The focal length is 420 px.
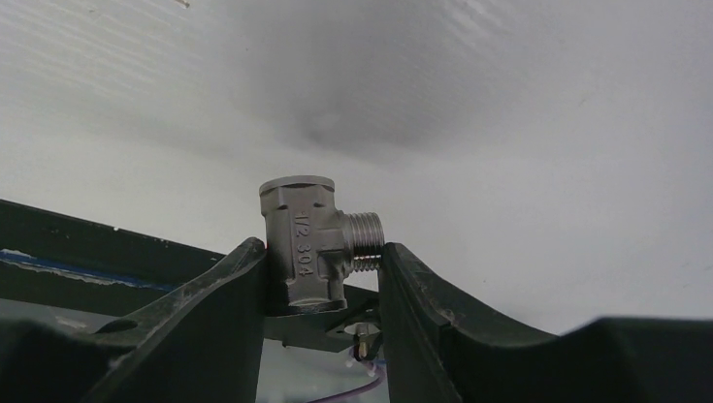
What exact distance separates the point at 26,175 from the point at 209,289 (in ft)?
0.500

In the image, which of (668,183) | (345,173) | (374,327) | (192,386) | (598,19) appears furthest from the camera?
(374,327)

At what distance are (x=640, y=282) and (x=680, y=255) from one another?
0.043 meters

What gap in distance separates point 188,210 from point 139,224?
33 millimetres

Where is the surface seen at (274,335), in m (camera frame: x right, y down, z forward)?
(-0.073, 0.118, 0.366)

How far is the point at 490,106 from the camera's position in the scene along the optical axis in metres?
0.159

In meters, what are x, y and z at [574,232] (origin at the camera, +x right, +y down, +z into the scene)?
(0.125, 0.017, 0.248)

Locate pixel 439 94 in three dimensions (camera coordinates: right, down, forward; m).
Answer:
(0.030, -0.039, 0.153)

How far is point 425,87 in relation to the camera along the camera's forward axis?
0.150 meters

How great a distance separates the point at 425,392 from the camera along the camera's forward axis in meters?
0.076

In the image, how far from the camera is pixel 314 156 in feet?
0.584

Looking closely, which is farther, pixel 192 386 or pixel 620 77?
pixel 620 77

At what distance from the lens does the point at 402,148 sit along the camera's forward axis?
0.177 meters

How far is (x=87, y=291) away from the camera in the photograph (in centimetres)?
27.4

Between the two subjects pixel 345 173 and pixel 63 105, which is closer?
pixel 63 105

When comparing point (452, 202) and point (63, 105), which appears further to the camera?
point (452, 202)

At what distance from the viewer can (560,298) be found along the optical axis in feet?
1.116

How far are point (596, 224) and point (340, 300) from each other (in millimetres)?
179

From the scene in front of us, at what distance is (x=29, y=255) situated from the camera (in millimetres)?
234

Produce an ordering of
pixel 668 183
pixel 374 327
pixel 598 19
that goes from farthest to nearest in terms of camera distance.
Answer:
1. pixel 374 327
2. pixel 668 183
3. pixel 598 19

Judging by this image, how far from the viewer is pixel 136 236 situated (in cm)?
22.7

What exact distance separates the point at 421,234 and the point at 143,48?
0.552 ft

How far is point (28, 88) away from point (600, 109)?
0.693 feet
